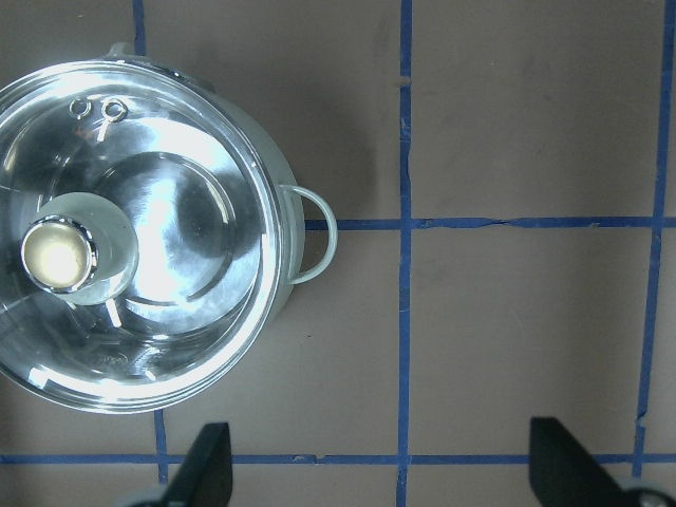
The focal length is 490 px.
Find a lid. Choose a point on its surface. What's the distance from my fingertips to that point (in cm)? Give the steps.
Where the fingertips would meet: pixel (377, 433), depth ≈ 16.0 cm
Lid: pixel (111, 129), depth ≈ 38.5 cm
Ahead = object depth - fingertip depth = 38.5 - 16.0 = 22.5 cm
Right of the fingertips ≈ -19.5 cm
Down from the fingertips ≈ -15.6 cm
Distance = √(ahead² + right² + down²) = √(22.5² + (-19.5)² + (-15.6)²) = 33.6 cm
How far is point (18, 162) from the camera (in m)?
0.359
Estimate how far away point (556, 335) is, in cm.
46.6
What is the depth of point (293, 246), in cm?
34.4
